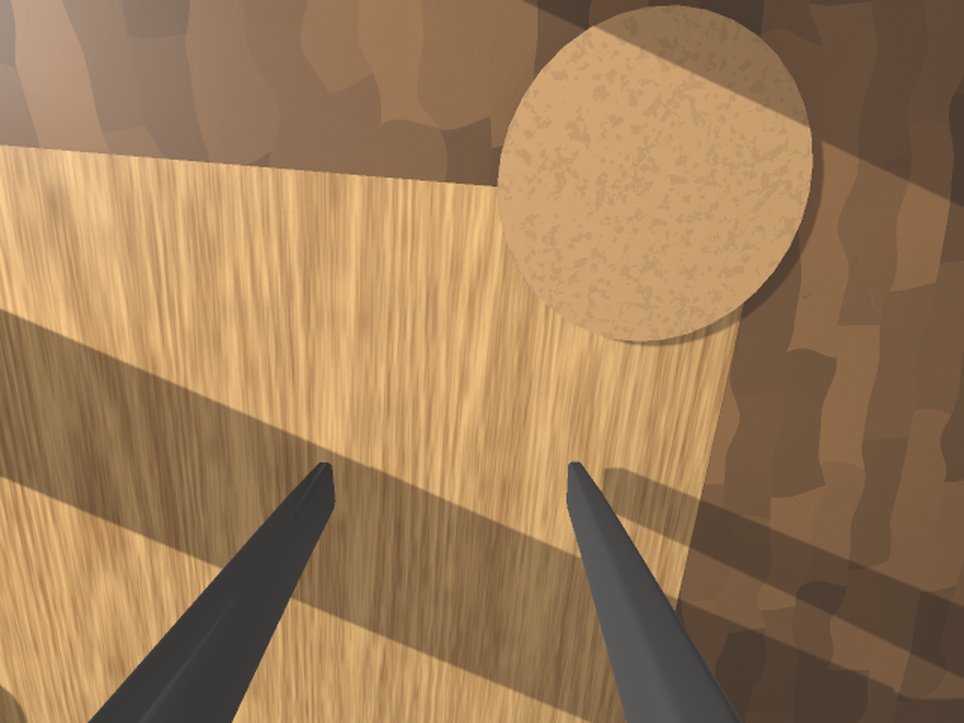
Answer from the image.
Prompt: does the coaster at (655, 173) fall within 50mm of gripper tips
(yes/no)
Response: No.

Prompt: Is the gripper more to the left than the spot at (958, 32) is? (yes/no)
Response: Yes.

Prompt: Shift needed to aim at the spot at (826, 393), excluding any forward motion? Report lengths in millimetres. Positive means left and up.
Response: [-120, +25]

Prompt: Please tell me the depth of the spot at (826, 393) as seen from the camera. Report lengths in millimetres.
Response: 163

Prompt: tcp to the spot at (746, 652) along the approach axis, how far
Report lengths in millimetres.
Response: 12

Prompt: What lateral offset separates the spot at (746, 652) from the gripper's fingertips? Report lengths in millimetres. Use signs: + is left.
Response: -110

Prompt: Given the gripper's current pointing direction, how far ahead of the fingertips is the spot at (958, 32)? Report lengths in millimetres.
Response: 14

